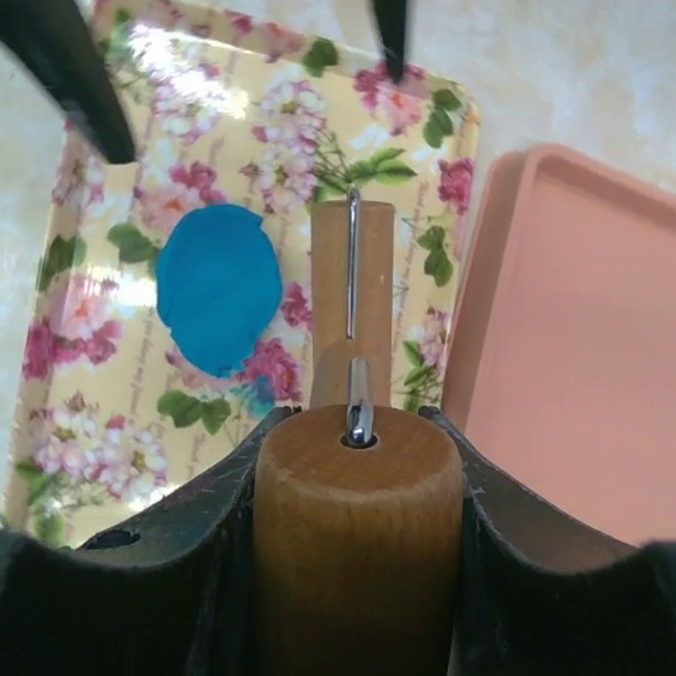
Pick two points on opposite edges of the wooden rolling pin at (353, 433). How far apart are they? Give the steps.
True size ~ 2.9 cm
Edges: (269, 433), (444, 433)
Size in pixels = 444 - 269 = 175 px
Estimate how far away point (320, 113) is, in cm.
34.0
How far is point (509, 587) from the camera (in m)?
0.061
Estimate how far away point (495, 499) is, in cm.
9.2
